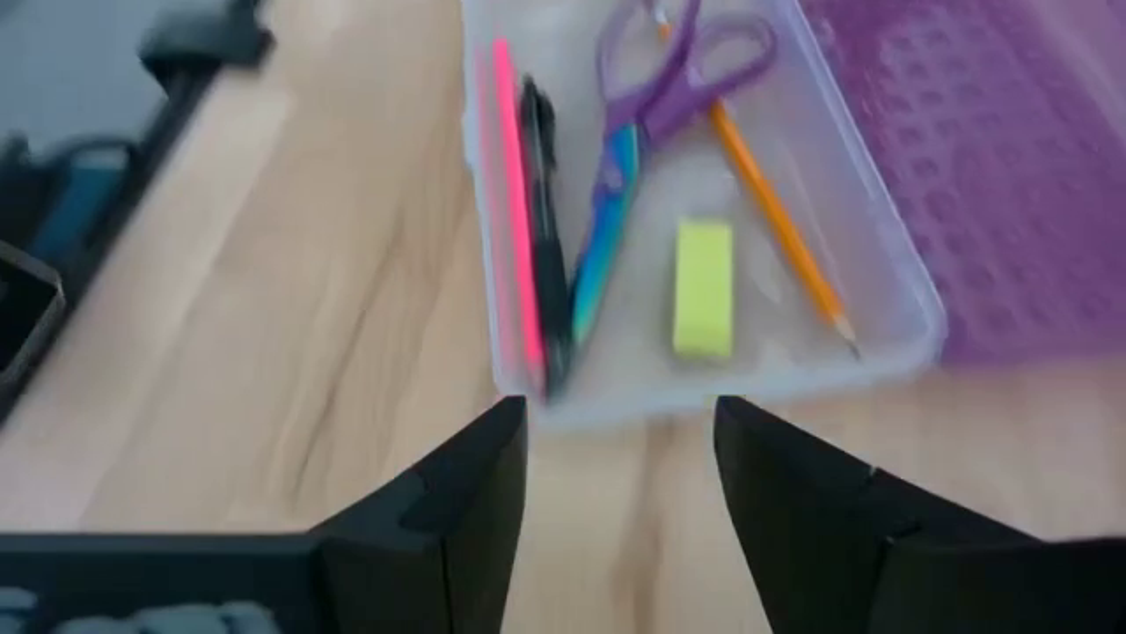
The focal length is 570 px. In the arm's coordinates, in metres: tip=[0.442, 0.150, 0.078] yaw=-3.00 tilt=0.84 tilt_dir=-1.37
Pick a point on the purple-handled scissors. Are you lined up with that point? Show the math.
Purple-handled scissors: pixel (655, 106)
Spot straight below the gripper: (615, 493)
Offset right in the image ≈ 0.021 m
Offset up in the image ≈ 0.145 m
Image right, in the arm's axes = (cos(yaw), sin(yaw)) = (cos(-3.00), sin(-3.00)) = (-0.990, -0.141)
Image up, in the arm's axes = (-sin(yaw), cos(yaw)) = (0.141, -0.990)
Move = offset right * image right + offset up * image up = 0.021 * (-0.990, -0.141) + 0.145 * (0.141, -0.990) = (0.000, -0.147) m
Target = tip + move = (0.442, 0.150) + (0.000, -0.147) = (0.442, 0.003) m
Length of the move = sqrt(0.000^2 + (-0.147)^2) = 0.147 m
Lined up (within 0.02 m)? 0.147 >= 0.02, so no
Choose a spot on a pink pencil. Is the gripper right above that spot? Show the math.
Pink pencil: pixel (502, 58)
Spot straight below the gripper: (615, 493)
Offset right in the image ≈ -0.045 m
Offset up in the image ≈ 0.189 m
Image right, in the arm's axes = (cos(yaw), sin(yaw)) = (cos(-3.00), sin(-3.00)) = (-0.990, -0.141)
Image up, in the arm's axes = (-sin(yaw), cos(yaw)) = (0.141, -0.990)
Move = offset right * image right + offset up * image up = -0.045 * (-0.990, -0.141) + 0.189 * (0.141, -0.990) = (0.071, -0.181) m
Target = tip + move = (0.442, 0.150) + (0.071, -0.181) = (0.513, -0.031) m
Length of the move = sqrt(0.071^2 + (-0.181)^2) = 0.194 m
Lined up (within 0.02 m)? 0.194 >= 0.02, so no
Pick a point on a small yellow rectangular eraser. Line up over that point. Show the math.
Small yellow rectangular eraser: pixel (706, 238)
Spot straight below the gripper: (615, 493)
Offset right in the image ≈ 0.036 m
Offset up in the image ≈ 0.089 m
Image right, in the arm's axes = (cos(yaw), sin(yaw)) = (cos(-3.00), sin(-3.00)) = (-0.990, -0.141)
Image up, in the arm's axes = (-sin(yaw), cos(yaw)) = (0.141, -0.990)
Move = offset right * image right + offset up * image up = 0.036 * (-0.990, -0.141) + 0.089 * (0.141, -0.990) = (-0.023, -0.093) m
Target = tip + move = (0.442, 0.150) + (-0.023, -0.093) = (0.419, 0.057) m
Length of the move = sqrt((-0.023)^2 + (-0.093)^2) = 0.096 m
Lined up already (within 0.02 m)? 0.096 >= 0.02, so no
